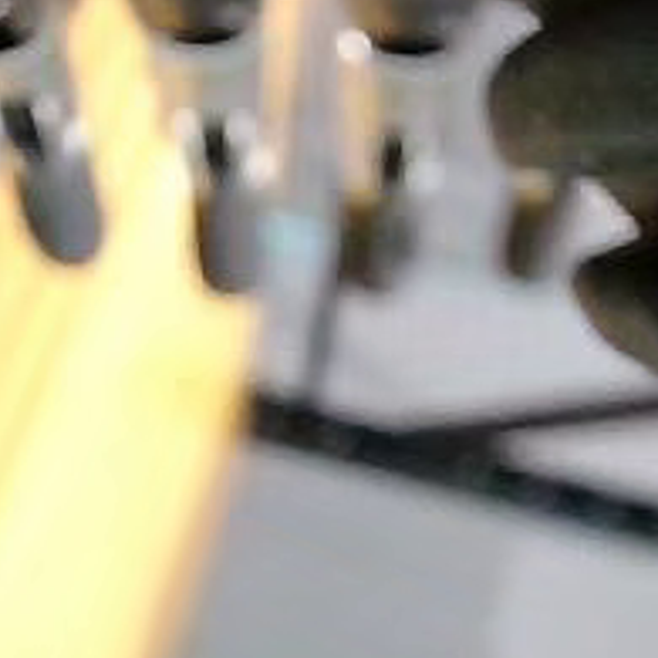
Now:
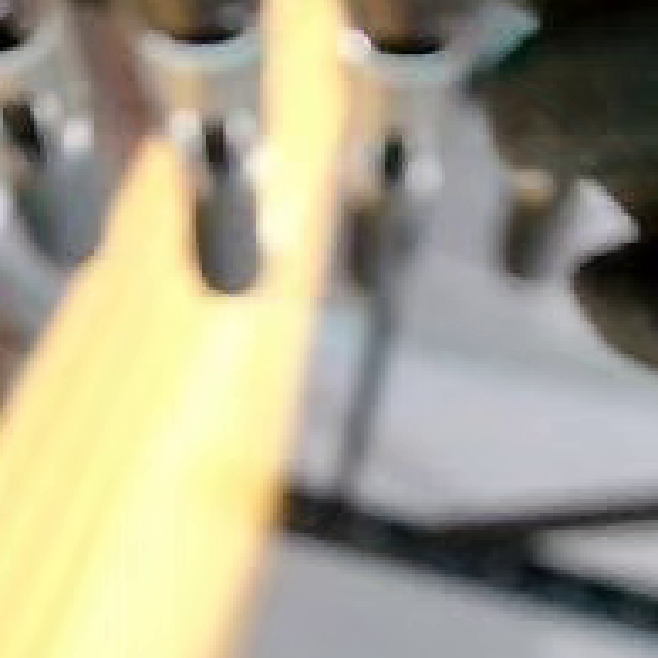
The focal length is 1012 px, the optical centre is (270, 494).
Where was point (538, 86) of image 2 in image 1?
on the gripper
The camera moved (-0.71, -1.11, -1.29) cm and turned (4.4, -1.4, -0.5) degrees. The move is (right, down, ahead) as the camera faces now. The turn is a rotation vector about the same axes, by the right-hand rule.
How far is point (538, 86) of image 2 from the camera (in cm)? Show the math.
Match in image 1: it moves with the camera, so can't triangulate
Depth by eye ≈ 6.5 cm
